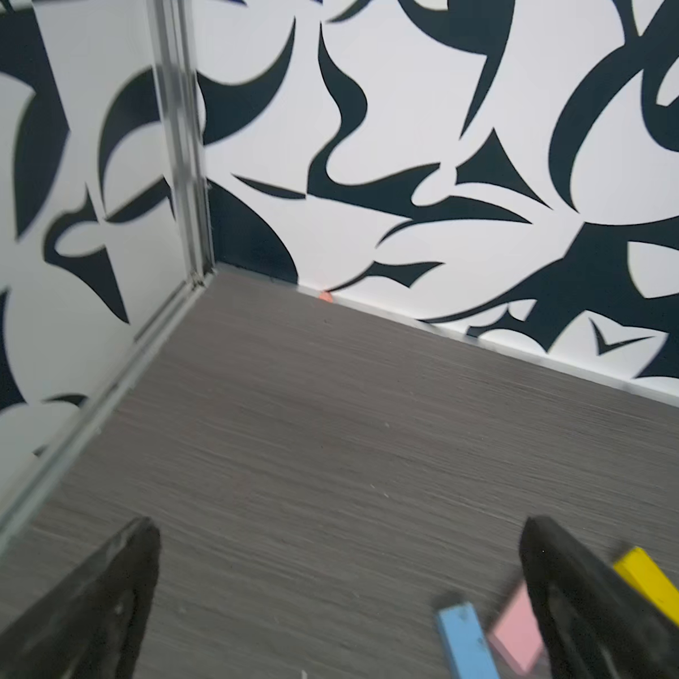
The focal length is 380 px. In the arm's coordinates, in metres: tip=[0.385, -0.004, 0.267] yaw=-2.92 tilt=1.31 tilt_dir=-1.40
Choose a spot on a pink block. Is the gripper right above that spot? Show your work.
Pink block: at (516, 638)
Where the gripper would land: below the image
Error right in the image: about 0.180 m
Error up in the image: about 0.027 m
Image right, in the arm's axes = (cos(yaw), sin(yaw)) = (cos(-2.92), sin(-2.92)) = (-0.976, -0.220)
Image up, in the arm's axes = (-sin(yaw), cos(yaw)) = (0.220, -0.976)
Move = error right * image right + error up * image up = 0.180 * (-0.976, -0.220) + 0.027 * (0.220, -0.976) = (-0.170, -0.066) m
New position = tip + move = (0.385, -0.004) + (-0.170, -0.066) = (0.215, -0.070) m
Length of the move = sqrt((-0.170)^2 + (-0.066)^2) = 0.182 m
Lined up (within 0.02 m)? 0.182 >= 0.02, so no
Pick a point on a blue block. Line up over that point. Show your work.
Blue block: at (465, 640)
Where the gripper would land: below the image
Error right in the image: about 0.139 m
Error up in the image: about 0.026 m
Image right, in the arm's axes = (cos(yaw), sin(yaw)) = (cos(-2.92), sin(-2.92)) = (-0.976, -0.220)
Image up, in the arm's axes = (-sin(yaw), cos(yaw)) = (0.220, -0.976)
Move = error right * image right + error up * image up = 0.139 * (-0.976, -0.220) + 0.026 * (0.220, -0.976) = (-0.130, -0.056) m
New position = tip + move = (0.385, -0.004) + (-0.130, -0.056) = (0.255, -0.060) m
Length of the move = sqrt((-0.130)^2 + (-0.056)^2) = 0.142 m
Lined up already (within 0.02 m)? 0.142 >= 0.02, so no
